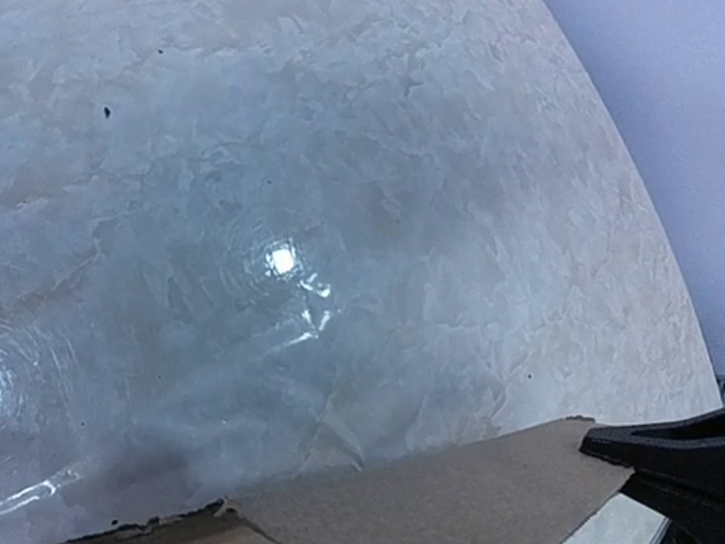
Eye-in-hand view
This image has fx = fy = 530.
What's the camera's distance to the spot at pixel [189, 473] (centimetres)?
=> 21.8
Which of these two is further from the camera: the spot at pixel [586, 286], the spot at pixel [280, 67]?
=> spot at pixel [586, 286]
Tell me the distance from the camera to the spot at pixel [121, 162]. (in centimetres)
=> 24.3
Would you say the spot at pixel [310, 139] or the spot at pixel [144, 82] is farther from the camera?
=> spot at pixel [310, 139]
